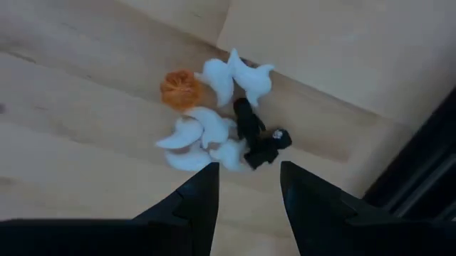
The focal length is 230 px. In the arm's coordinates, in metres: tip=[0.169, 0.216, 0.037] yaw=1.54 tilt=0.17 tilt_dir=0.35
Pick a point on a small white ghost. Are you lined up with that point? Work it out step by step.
Small white ghost: at (252, 78)
Where the gripper would land: (243, 127)
Offset right in the picture ≈ 0.004 m
Offset up in the picture ≈ 0.031 m
Picture right, in the arm's axes = (cos(yaw), sin(yaw)) = (cos(1.54), sin(1.54)) = (0.031, 1.000)
Picture up, in the arm's axes = (-sin(yaw), cos(yaw)) = (-1.000, 0.031)
Move = offset right × picture right + offset up × picture up = 0.004 × (0.031, 1.000) + 0.031 × (-1.000, 0.031) = (-0.031, 0.005) m
Goal = tip + move = (0.169, 0.216) + (-0.031, 0.005) = (0.138, 0.221) m
Length of the move = √((-0.031)² + 0.005²) = 0.031 m
Lined up (within 0.02 m)? 0.031 ≥ 0.02, so no
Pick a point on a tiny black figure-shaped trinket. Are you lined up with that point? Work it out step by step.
Tiny black figure-shaped trinket: at (263, 153)
Where the gripper would land: (243, 127)
Offset right in the picture ≈ 0.015 m
Offset up in the picture ≈ -0.018 m
Picture right, in the arm's axes = (cos(yaw), sin(yaw)) = (cos(1.54), sin(1.54)) = (0.031, 1.000)
Picture up, in the arm's axes = (-sin(yaw), cos(yaw)) = (-1.000, 0.031)
Move = offset right × picture right + offset up × picture up = 0.015 × (0.031, 1.000) + (-0.018) × (-1.000, 0.031) = (0.018, 0.014) m
Goal = tip + move = (0.169, 0.216) + (0.018, 0.014) = (0.187, 0.230) m
Length of the move = √(0.018² + 0.014²) = 0.023 m
Lined up (within 0.02 m)? 0.023 ≥ 0.02, so no
